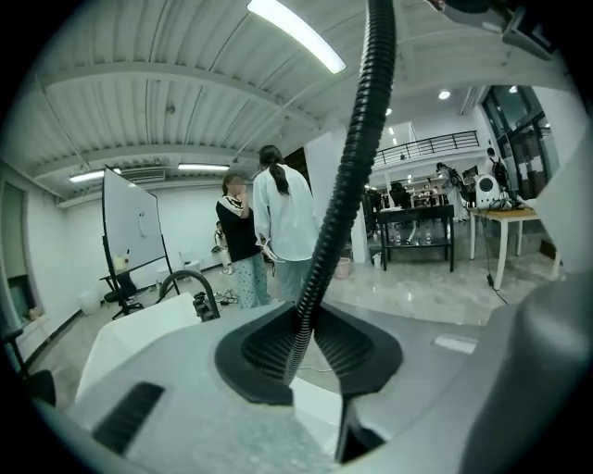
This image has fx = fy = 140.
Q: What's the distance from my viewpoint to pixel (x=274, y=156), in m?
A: 1.047 m
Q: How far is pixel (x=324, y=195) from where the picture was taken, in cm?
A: 294.8 cm
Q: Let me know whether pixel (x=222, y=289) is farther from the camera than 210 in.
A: no
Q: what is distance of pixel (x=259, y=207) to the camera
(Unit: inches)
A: 37.5 in
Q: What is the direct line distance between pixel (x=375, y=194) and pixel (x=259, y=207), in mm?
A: 3740 mm
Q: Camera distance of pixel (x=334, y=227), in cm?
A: 7.3 cm
